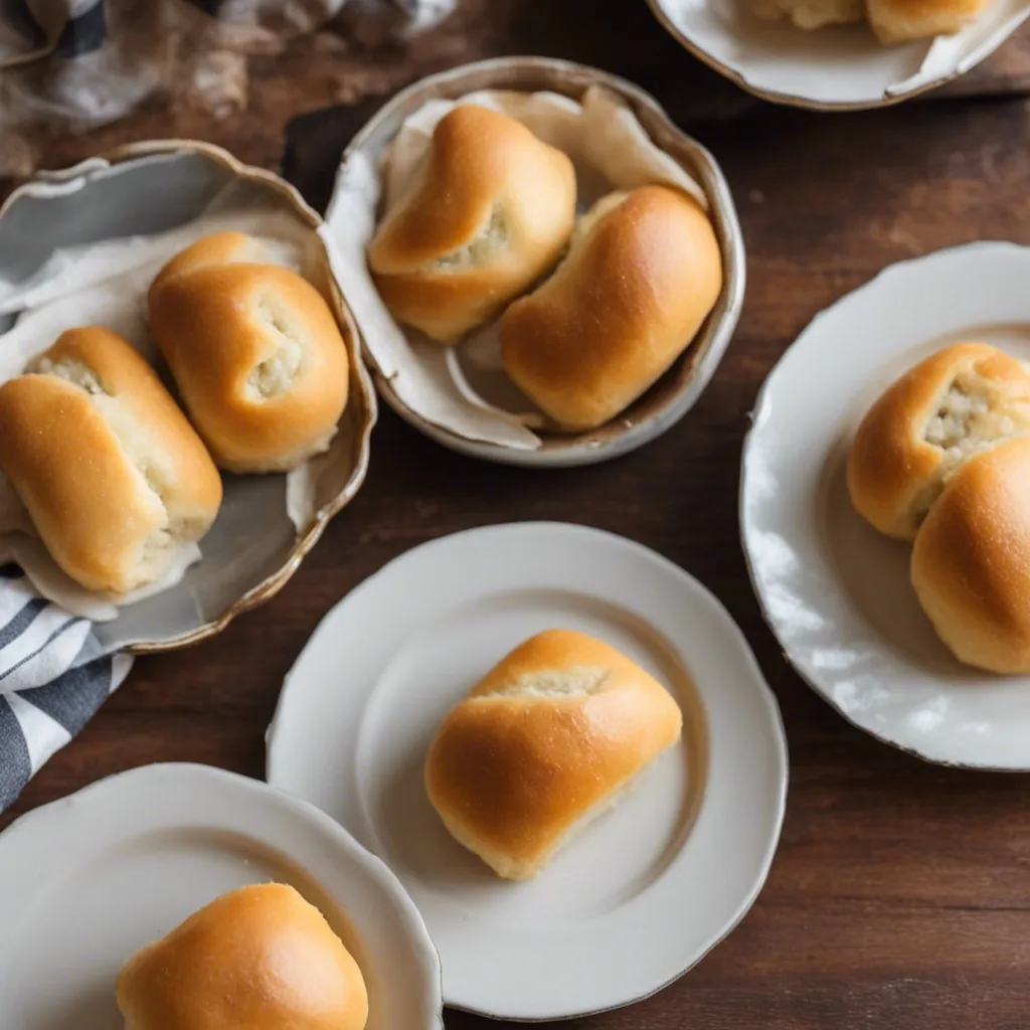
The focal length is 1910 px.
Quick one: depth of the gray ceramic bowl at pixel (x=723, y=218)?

roughly 69.7 centimeters

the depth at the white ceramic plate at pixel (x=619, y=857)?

roughly 67.1 centimeters

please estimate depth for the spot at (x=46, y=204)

roughly 69.8 centimeters

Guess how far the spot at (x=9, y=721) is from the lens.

roughly 66.6 centimeters

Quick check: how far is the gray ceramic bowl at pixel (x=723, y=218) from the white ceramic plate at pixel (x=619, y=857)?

roughly 23.3 centimeters

